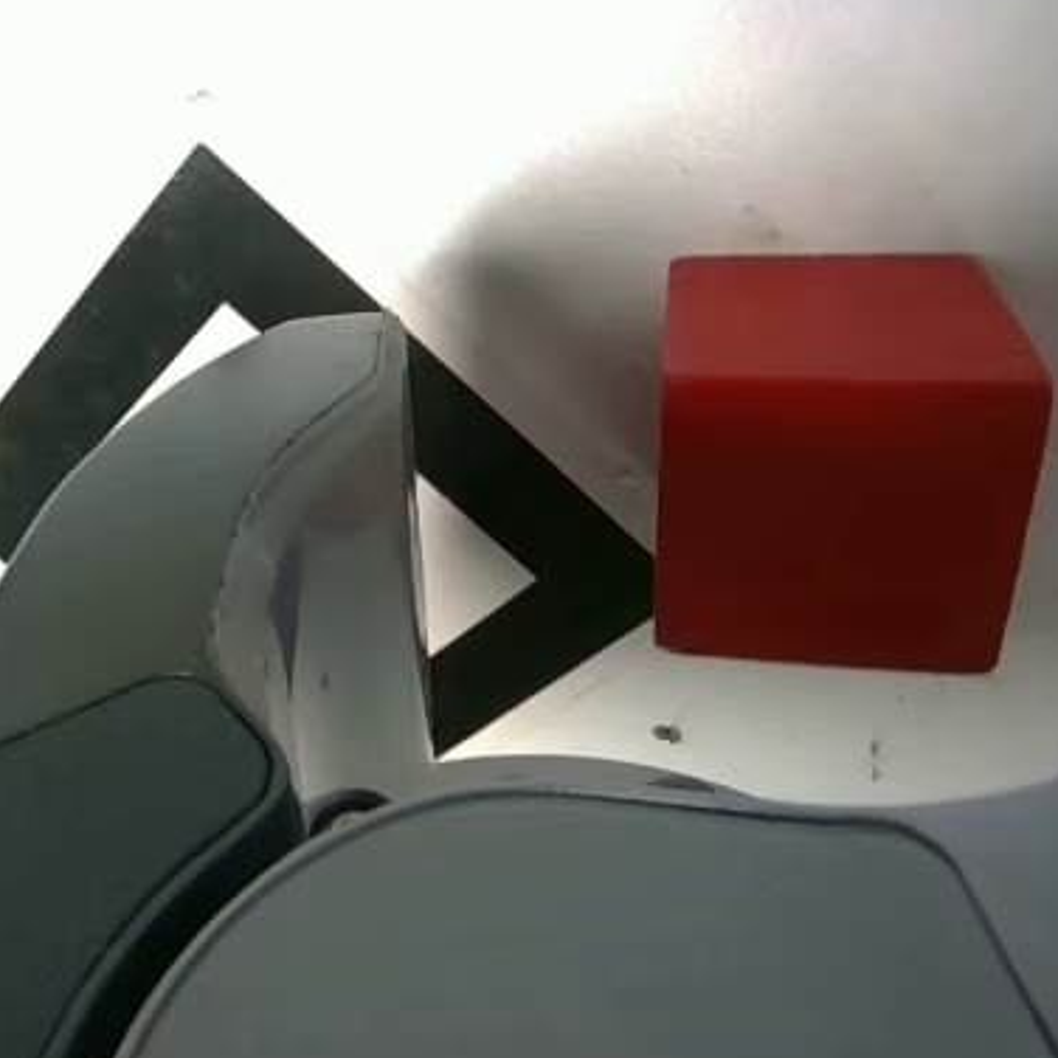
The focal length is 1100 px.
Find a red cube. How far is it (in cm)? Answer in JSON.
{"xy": [853, 398], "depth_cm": 11.6}
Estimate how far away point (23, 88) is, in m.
0.166
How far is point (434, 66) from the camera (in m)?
0.150
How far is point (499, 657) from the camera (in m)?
0.199
